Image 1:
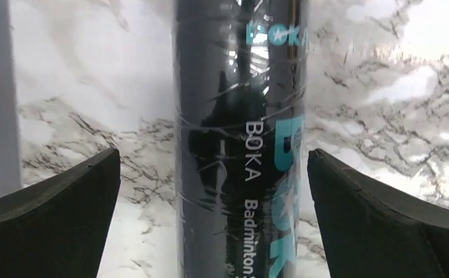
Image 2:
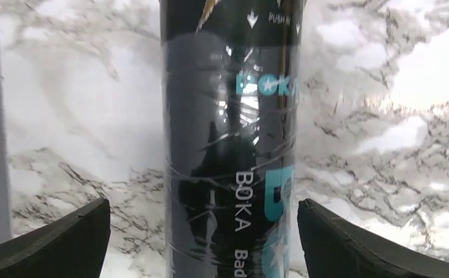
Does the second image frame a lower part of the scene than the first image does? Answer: no
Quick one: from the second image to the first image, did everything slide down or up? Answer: up
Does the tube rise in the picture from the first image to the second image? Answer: no
